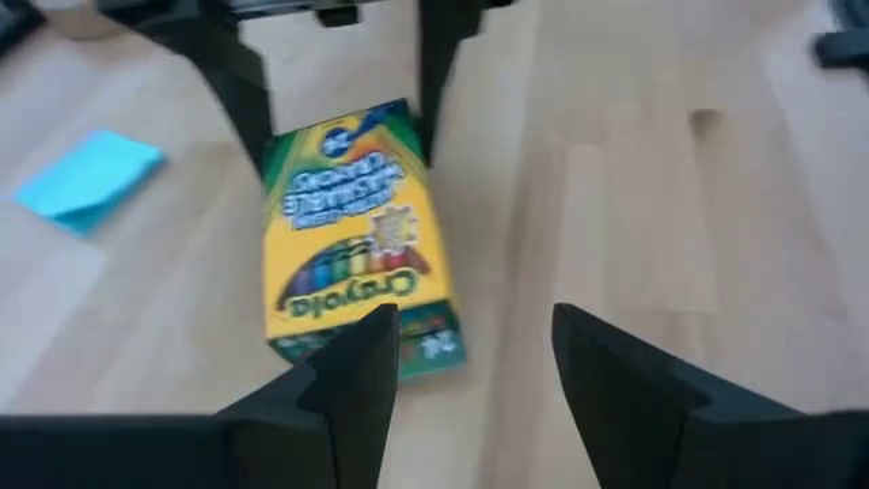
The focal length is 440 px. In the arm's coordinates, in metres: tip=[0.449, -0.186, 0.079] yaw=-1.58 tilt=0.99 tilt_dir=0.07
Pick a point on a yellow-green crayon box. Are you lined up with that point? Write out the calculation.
Yellow-green crayon box: pixel (355, 257)
Going straight down, the gripper lands at: (488, 417)
Error right in the picture ≈ -0.042 m
Error up in the picture ≈ 0.042 m
Picture right, in the arm's axes = (cos(yaw), sin(yaw)) = (cos(-1.58), sin(-1.58)) = (-0.009, -1.000)
Picture up, in the arm's axes = (-sin(yaw), cos(yaw)) = (1.000, -0.009)
Move = error right · picture right + error up · picture up = -0.042 · (-0.009, -1.000) + 0.042 · (1.000, -0.009) = (0.042, 0.042) m
Goal = tip + move = (0.449, -0.186) + (0.042, 0.042) = (0.491, -0.144) m
Distance to move = √(0.042² + 0.042²) = 0.059 m
Lined up (within 0.02 m)? 0.059 ≥ 0.02, so no
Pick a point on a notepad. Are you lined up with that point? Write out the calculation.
Notepad: pixel (76, 192)
Going straight down, the gripper lands at: (488, 417)
Error right in the picture ≈ -0.261 m
Error up in the picture ≈ 0.154 m
Picture right, in the arm's axes = (cos(yaw), sin(yaw)) = (cos(-1.58), sin(-1.58)) = (-0.009, -1.000)
Picture up, in the arm's axes = (-sin(yaw), cos(yaw)) = (1.000, -0.009)
Move = error right · picture right + error up · picture up = -0.261 · (-0.009, -1.000) + 0.154 · (1.000, -0.009) = (0.156, 0.260) m
Goal = tip + move = (0.449, -0.186) + (0.156, 0.260) = (0.605, 0.074) m
Distance to move = √(0.156² + 0.260²) = 0.303 m
Lined up (within 0.02 m)? 0.303 ≥ 0.02, so no
